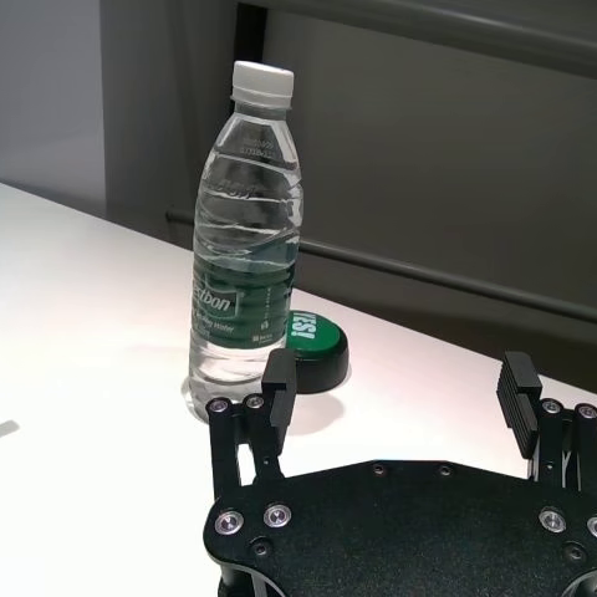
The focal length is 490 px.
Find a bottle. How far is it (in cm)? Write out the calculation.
Position in the image: (240, 249)
Endpoints: (192, 237), (297, 250)
Apparent size = √((297 − 192)² + (250 − 237)²) = 106 px
Actual size ≈ 6.1 cm
Depth = focal length × actual size / apparent size = 490 × 6.1 / 106 = 28.2 cm
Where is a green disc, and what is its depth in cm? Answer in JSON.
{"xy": [320, 338], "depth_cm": 39.2}
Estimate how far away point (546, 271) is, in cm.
91.1
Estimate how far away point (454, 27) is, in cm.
61.2
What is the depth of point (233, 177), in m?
0.263
